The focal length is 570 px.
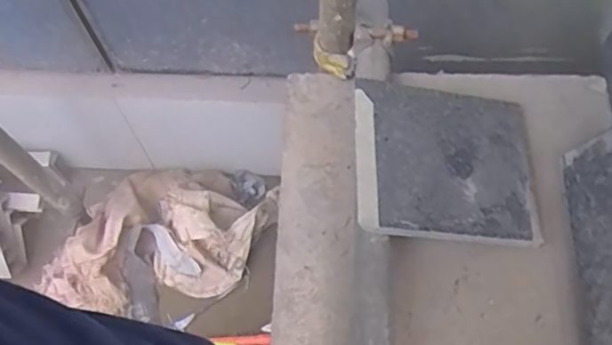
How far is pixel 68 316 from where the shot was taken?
0.232m

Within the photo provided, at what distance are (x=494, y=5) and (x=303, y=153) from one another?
0.539 meters

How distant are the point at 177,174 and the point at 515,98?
1.020 metres

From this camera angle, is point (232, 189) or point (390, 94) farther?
point (232, 189)

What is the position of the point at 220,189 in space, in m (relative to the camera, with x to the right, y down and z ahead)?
(-0.233, 0.047, 1.562)

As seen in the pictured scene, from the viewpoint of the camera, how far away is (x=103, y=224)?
1.483 metres

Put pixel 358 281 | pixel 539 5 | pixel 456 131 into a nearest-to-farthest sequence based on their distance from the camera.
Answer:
pixel 358 281
pixel 456 131
pixel 539 5

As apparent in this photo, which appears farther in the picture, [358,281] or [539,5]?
[539,5]

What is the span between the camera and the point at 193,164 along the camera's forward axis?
157.7 cm

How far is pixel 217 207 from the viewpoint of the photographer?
1495 millimetres

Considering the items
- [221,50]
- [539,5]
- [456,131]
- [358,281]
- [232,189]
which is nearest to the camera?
[358,281]

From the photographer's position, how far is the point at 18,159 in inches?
44.40

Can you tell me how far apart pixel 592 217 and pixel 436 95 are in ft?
0.803

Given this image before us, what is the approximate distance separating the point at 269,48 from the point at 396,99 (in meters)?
0.560

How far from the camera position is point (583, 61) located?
3.781 feet

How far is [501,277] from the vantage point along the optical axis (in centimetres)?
69.7

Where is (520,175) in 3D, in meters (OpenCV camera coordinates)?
(0.278, 0.004, 0.745)

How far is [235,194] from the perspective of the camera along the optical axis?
5.176 ft

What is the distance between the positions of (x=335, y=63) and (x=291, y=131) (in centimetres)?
11.5

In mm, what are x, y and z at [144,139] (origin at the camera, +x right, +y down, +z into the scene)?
(-415, -86, 1479)

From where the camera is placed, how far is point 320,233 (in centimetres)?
73.8

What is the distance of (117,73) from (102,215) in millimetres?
385
